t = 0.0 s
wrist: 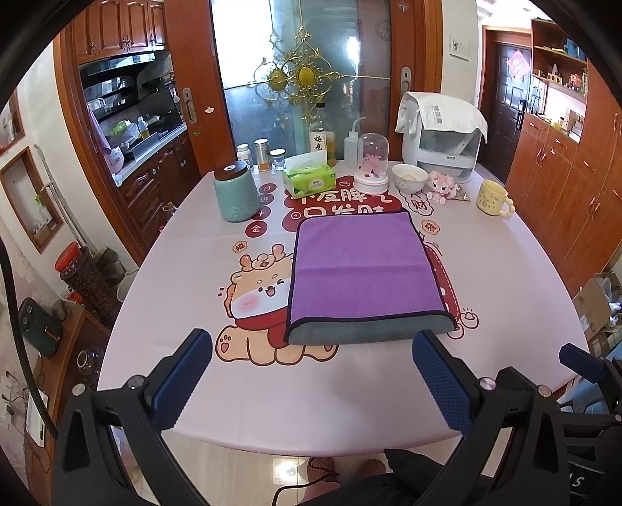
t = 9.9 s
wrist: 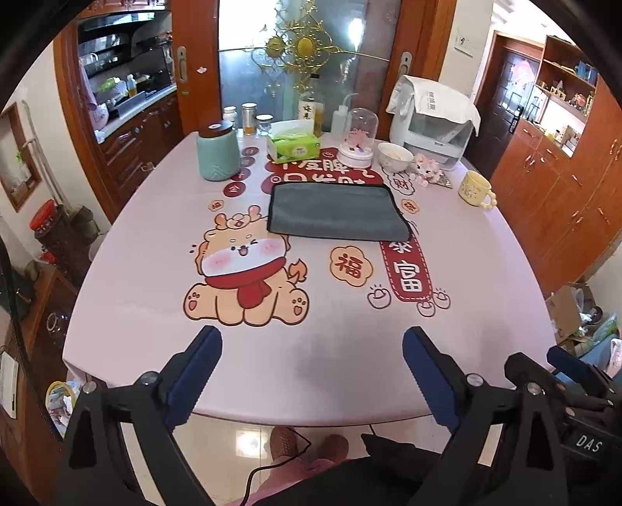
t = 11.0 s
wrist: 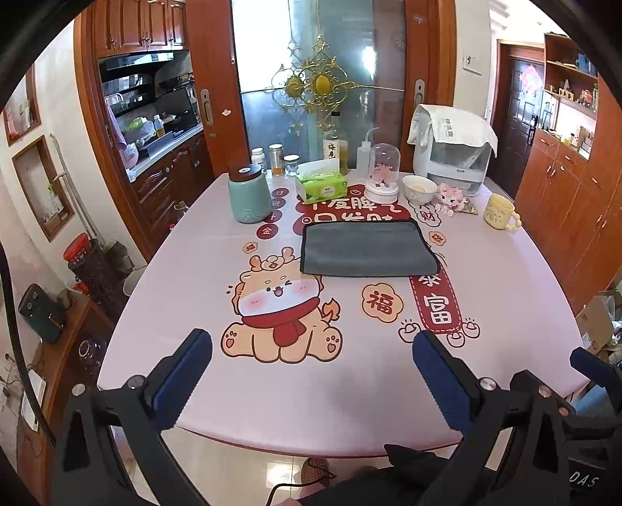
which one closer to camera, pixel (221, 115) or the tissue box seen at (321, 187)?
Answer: the tissue box seen at (321, 187)
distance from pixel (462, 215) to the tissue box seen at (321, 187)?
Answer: about 451 millimetres
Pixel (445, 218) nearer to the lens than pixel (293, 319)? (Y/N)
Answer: N
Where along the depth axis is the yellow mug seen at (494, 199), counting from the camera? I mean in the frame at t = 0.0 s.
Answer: about 534 millimetres
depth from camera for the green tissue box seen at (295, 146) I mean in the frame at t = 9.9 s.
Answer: about 596 millimetres
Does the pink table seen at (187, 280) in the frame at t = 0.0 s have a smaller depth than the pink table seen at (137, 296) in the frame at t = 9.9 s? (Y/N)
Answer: N
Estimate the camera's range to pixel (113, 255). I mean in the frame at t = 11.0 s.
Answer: about 1203 millimetres
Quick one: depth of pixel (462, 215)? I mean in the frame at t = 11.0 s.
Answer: about 632 millimetres
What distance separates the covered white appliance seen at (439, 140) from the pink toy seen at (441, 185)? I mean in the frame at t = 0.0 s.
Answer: about 170 millimetres
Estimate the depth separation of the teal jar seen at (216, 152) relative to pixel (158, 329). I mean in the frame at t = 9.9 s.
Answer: about 168 millimetres
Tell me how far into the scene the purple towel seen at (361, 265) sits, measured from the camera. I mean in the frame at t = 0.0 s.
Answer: about 474 millimetres
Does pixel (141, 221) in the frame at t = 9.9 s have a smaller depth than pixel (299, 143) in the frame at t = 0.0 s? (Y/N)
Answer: Y
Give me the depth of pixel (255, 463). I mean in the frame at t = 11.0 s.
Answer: about 749 millimetres
